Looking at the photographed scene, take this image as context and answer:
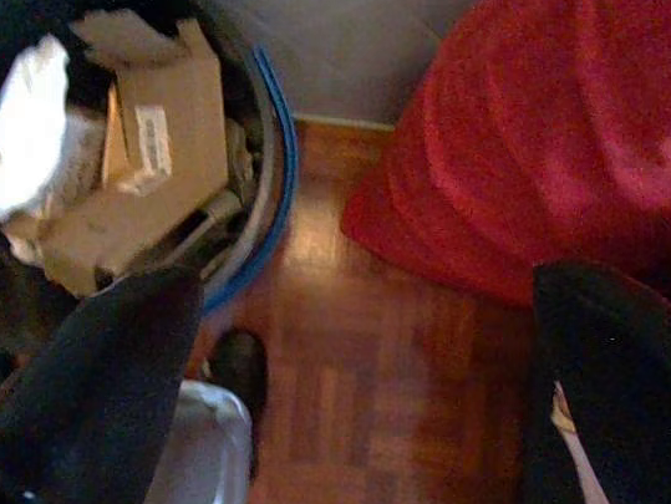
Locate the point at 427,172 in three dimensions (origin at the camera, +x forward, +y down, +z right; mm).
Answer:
(364, -58, 67)

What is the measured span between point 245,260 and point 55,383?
13.36 inches

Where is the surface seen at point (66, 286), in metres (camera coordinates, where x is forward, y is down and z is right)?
(0.425, 0.029, -0.226)

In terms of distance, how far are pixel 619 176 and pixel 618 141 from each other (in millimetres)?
26

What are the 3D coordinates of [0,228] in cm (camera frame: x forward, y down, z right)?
(46.1, -2.2, -30.5)

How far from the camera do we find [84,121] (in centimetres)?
48.1

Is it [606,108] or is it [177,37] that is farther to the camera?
[177,37]

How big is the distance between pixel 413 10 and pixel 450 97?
136mm

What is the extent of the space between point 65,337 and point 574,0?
20.5cm

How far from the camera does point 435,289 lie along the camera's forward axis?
25.29 inches

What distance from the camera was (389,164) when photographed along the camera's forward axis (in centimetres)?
43.3

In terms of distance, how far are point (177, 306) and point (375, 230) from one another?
0.446 meters

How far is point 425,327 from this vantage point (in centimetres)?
64.4

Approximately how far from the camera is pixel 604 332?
77 mm

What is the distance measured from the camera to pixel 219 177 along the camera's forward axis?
1.371 feet

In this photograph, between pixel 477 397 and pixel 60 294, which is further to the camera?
pixel 477 397

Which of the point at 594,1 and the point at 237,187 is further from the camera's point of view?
the point at 237,187

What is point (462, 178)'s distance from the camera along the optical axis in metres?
0.336

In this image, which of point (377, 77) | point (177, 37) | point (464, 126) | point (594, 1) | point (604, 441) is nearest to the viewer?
point (604, 441)

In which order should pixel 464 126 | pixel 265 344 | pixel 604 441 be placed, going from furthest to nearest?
pixel 265 344 → pixel 464 126 → pixel 604 441

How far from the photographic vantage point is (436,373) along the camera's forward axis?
64.5 cm

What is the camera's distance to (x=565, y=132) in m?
0.241

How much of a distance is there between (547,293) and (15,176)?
488 mm
